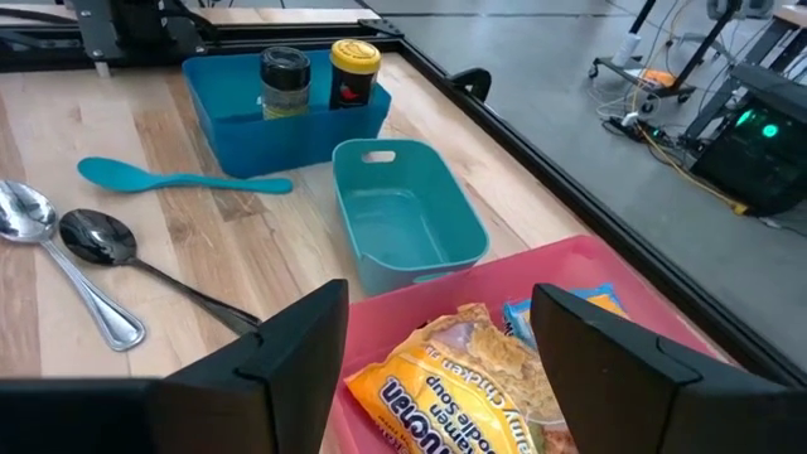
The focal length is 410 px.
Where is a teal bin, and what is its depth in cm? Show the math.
Position in the image: (412, 226)
Endpoints: (345, 222), (461, 189)
Apparent span = sqrt((461 - 345)**2 + (222 - 189)**2) = 121 px
Real span ~ 11.3 cm
Distance = focal length * real span / apparent span = 410 * 11.3 / 121 = 38.3 cm
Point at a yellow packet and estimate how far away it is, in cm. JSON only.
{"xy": [455, 397], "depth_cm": 24.9}
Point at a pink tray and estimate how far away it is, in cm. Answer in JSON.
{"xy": [575, 264], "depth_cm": 35.1}
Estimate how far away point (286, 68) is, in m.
0.362
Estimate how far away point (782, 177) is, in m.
2.158
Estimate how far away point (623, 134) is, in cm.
266.5
